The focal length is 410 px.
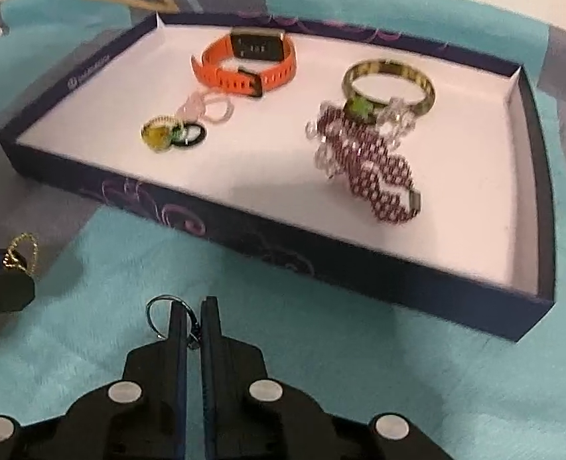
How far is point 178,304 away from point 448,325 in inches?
4.20

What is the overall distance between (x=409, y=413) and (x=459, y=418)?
0.066 ft

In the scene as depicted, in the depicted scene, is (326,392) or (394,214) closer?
(326,392)

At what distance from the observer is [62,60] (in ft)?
1.053

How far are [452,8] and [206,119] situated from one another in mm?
228

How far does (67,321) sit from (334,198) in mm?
137

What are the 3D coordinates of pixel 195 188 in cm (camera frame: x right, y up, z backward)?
(-4.5, 2.1, -20.4)

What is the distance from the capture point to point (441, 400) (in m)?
0.134

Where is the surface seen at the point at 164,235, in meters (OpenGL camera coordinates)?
(-0.056, -0.003, -0.187)

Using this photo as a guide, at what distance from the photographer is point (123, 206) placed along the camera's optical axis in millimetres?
191

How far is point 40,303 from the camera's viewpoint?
162mm

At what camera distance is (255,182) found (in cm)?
20.6

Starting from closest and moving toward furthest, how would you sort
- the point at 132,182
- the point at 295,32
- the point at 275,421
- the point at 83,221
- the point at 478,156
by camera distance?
the point at 275,421
the point at 132,182
the point at 83,221
the point at 478,156
the point at 295,32

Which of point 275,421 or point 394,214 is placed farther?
point 394,214

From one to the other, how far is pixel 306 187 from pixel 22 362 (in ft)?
0.515

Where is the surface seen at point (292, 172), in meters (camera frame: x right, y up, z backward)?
(0.006, 0.030, -0.209)

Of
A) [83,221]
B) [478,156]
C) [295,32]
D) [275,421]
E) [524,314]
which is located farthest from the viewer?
[295,32]

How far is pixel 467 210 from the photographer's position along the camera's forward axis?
19.1 cm

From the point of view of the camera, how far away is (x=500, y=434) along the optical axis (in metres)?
0.123

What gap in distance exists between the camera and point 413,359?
0.477 feet

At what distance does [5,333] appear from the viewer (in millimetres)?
150

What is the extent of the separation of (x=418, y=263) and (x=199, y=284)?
0.294 ft

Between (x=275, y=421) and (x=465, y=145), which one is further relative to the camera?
(x=465, y=145)
